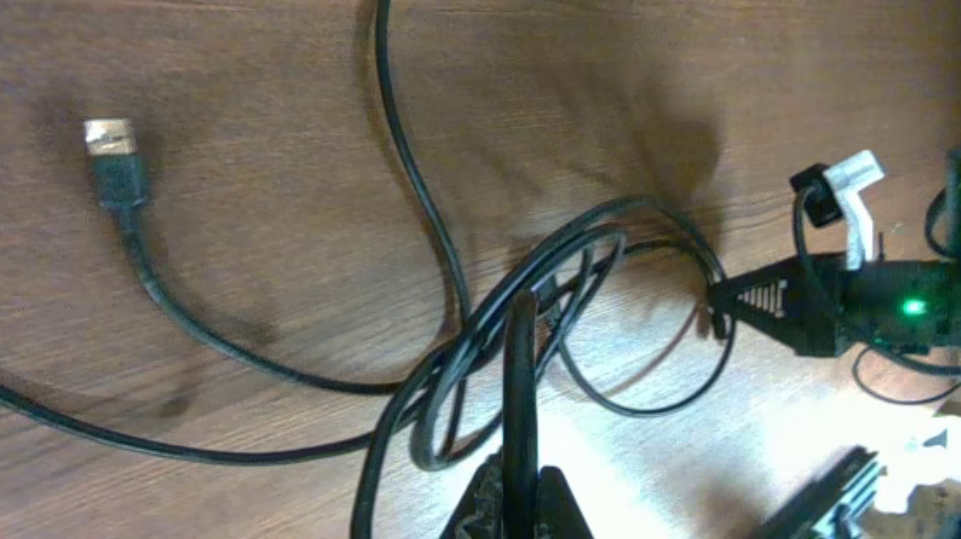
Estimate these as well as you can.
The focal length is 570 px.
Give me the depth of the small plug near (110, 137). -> 0.213 m
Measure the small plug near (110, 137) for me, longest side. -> 0.034 m
